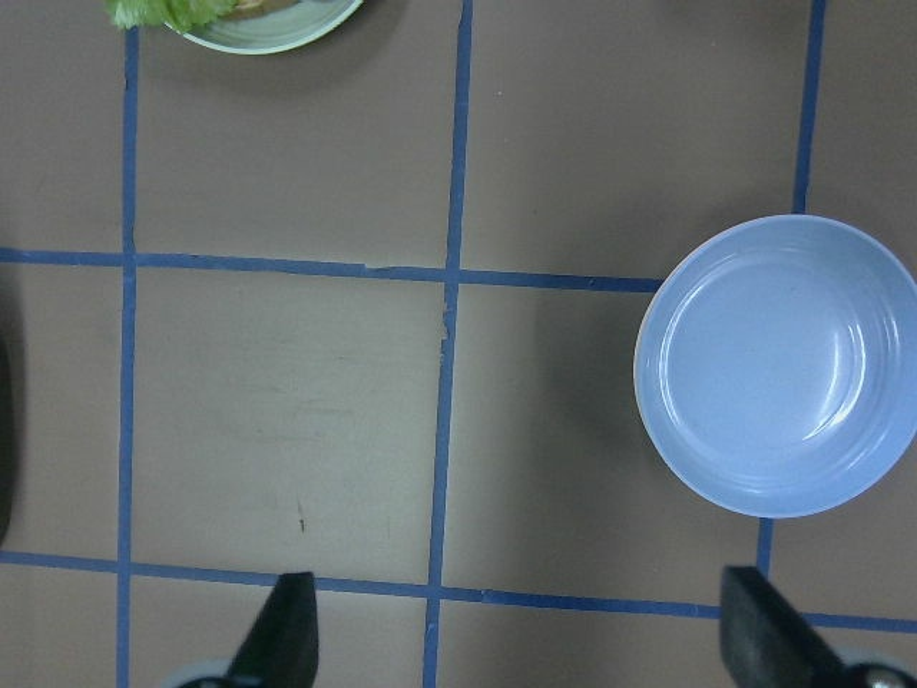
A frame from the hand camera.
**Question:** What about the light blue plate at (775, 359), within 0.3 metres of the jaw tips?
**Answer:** no

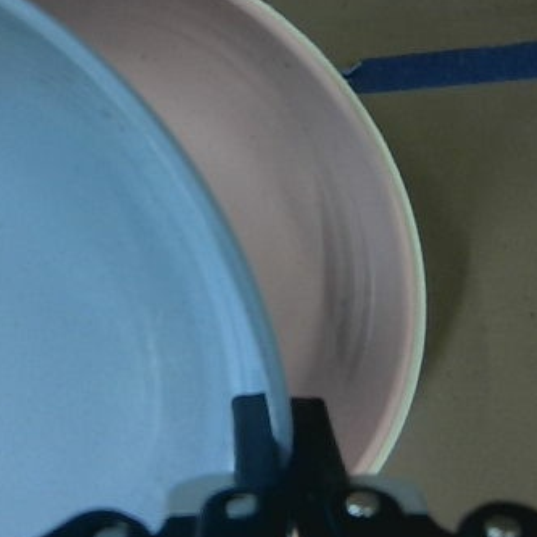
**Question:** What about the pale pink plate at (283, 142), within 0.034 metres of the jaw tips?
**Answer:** no

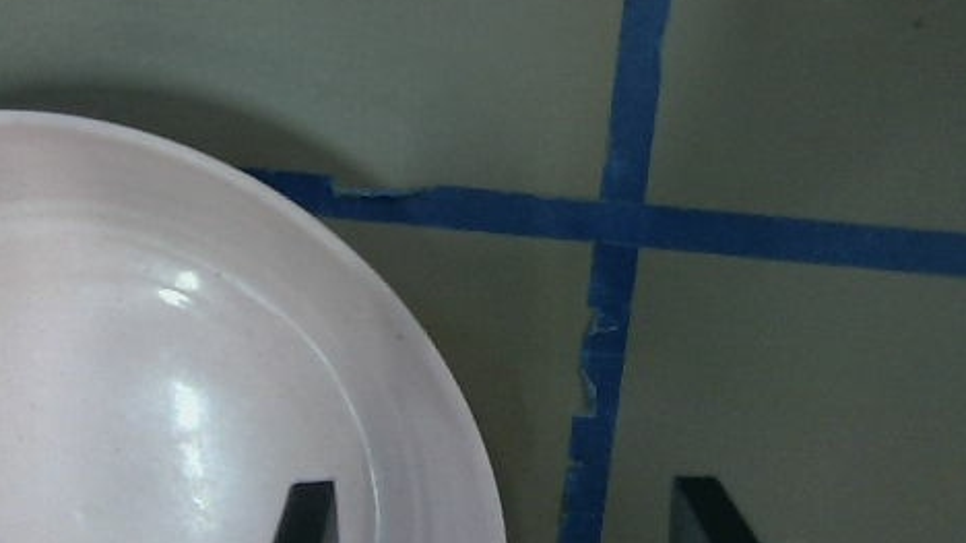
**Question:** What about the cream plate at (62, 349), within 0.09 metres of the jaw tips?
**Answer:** no

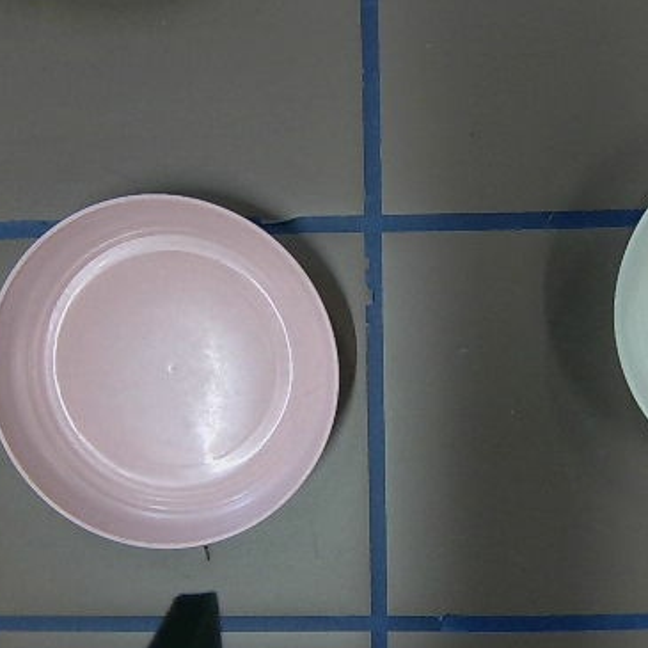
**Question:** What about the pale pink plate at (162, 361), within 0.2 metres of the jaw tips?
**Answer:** no

